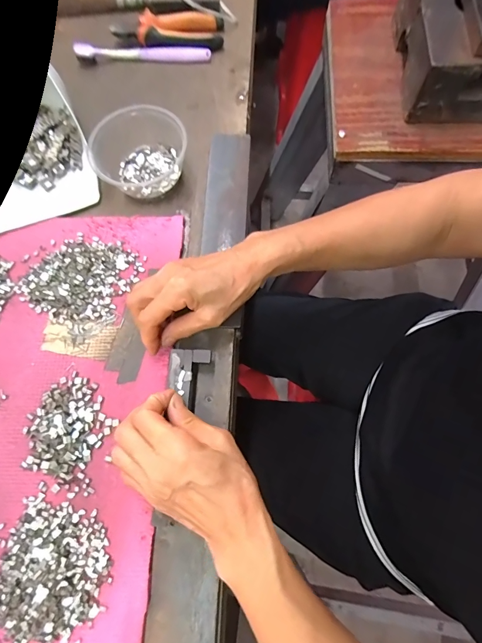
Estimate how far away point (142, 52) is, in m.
0.473
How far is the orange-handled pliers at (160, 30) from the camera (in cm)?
47.7
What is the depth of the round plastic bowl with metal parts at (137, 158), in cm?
39.9
